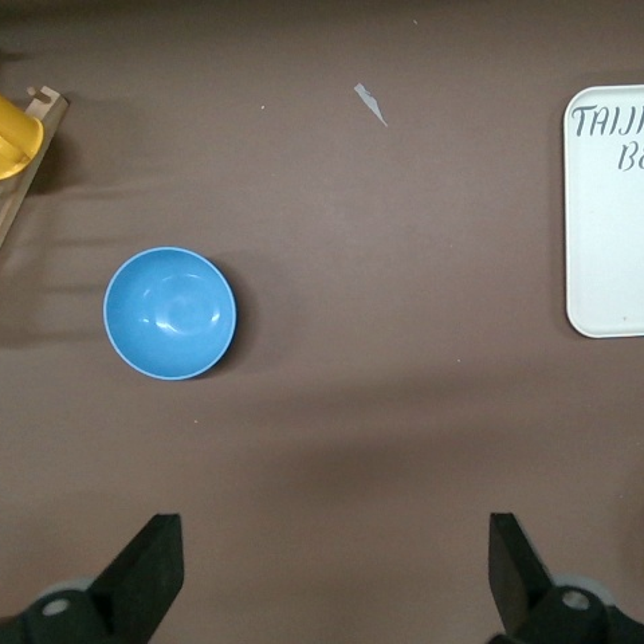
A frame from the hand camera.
Q1. Quick check: the blue bowl wider than 6.5 centimeters?
1) No 2) Yes
A1. 2

